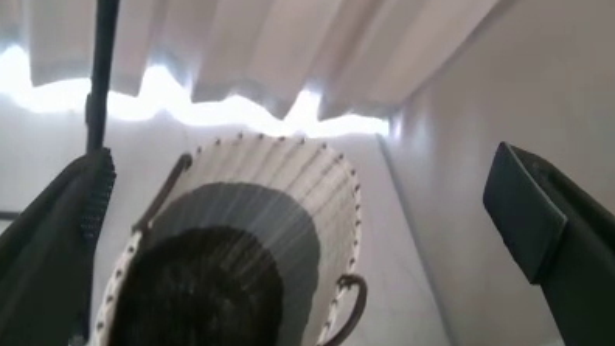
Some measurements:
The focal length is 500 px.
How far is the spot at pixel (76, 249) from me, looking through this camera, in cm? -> 15.5
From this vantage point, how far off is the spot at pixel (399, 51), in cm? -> 133.1
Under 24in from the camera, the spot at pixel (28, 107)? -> No.
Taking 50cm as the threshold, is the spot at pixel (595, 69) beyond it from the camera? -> Yes.
